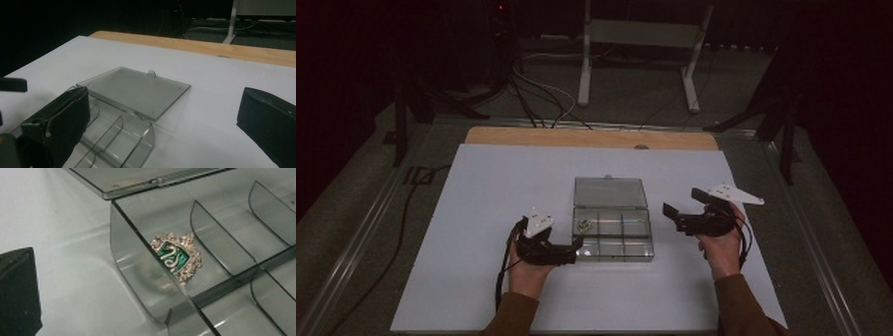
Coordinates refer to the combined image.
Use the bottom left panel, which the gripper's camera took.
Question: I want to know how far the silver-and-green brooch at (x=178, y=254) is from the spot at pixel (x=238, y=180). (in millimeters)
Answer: 77 mm

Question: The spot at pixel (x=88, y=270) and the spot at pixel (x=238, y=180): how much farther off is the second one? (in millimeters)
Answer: By about 31 mm.

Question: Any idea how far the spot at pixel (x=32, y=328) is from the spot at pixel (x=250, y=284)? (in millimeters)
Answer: Somewhere around 134 mm.

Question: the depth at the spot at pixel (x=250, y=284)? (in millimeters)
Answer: That's 179 mm.

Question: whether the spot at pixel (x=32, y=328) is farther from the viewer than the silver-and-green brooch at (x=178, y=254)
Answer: No

